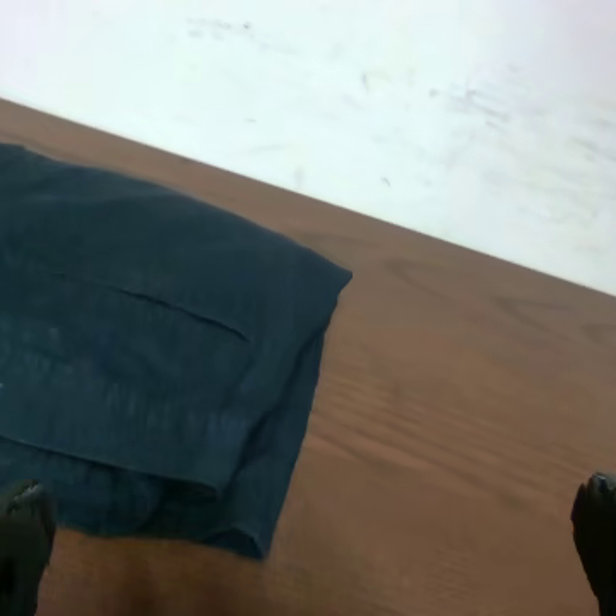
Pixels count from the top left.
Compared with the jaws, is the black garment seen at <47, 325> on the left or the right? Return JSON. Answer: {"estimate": "left"}
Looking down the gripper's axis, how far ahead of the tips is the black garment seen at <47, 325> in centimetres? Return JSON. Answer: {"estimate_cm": 16.8}
